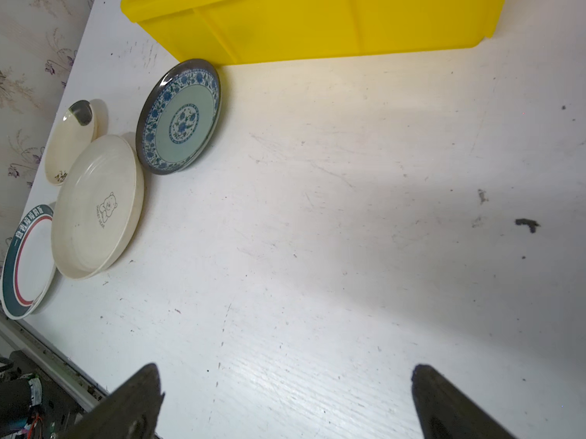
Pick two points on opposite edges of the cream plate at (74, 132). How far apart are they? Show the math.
Real size: about 14.8 cm
Edge pixels: (44, 172), (92, 108)
Size in the image = sqrt((92 - 44)^2 + (172 - 108)^2) = 80 px
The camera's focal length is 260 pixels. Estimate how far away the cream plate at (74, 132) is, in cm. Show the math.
Depth = focal length * real size / size in the image = 260 * 14.8 / 80 = 48.1 cm
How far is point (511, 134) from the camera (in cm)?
18.5
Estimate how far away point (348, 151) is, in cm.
23.7
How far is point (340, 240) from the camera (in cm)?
22.4
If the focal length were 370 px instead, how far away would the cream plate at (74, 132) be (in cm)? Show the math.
Depth = focal length * real size / size in the image = 370 * 14.8 / 80 = 68.5 cm
